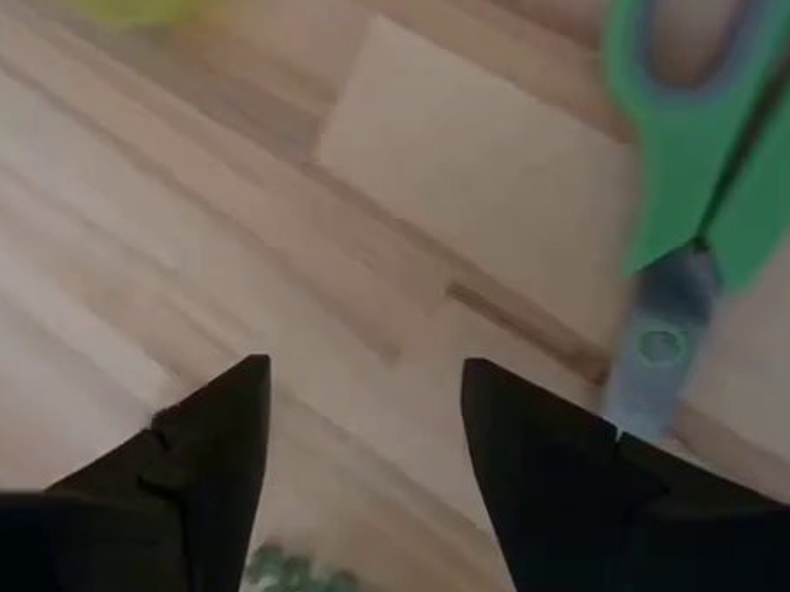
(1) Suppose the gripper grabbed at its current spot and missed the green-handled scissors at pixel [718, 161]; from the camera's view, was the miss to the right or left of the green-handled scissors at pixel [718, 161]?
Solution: Left
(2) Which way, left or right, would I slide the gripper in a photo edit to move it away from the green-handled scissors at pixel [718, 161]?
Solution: Left
